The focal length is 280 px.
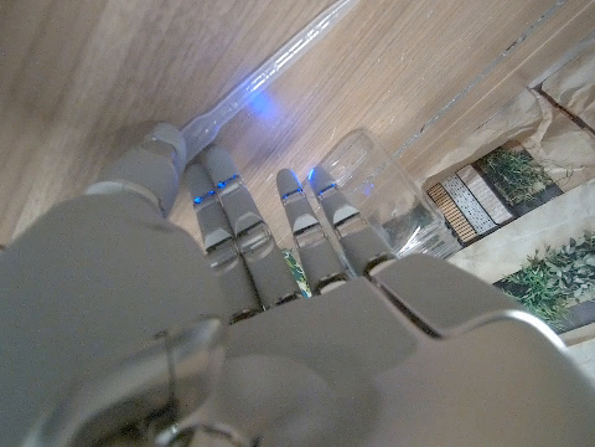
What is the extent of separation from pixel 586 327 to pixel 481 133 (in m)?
0.352

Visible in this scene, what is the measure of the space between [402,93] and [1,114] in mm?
265

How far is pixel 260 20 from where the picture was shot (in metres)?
0.121

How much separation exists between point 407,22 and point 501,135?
1.601ft

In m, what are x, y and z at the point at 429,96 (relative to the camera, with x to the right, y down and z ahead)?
(0.135, -0.120, 0.298)

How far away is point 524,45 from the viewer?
13.77 inches

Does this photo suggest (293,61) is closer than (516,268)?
Yes

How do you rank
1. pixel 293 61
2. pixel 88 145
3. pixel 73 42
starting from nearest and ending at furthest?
1. pixel 73 42
2. pixel 88 145
3. pixel 293 61

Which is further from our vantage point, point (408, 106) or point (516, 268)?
point (516, 268)

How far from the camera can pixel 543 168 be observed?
1.684 ft

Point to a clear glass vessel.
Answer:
(379, 186)

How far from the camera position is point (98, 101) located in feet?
0.344

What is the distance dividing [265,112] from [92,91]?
0.089 meters

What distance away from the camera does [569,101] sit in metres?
0.506

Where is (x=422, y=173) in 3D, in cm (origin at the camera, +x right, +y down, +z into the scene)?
(26.0, -9.6, 60.3)

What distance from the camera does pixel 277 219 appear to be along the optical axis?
0.310 metres

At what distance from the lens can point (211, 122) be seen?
139 millimetres

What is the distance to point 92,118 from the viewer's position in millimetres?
108
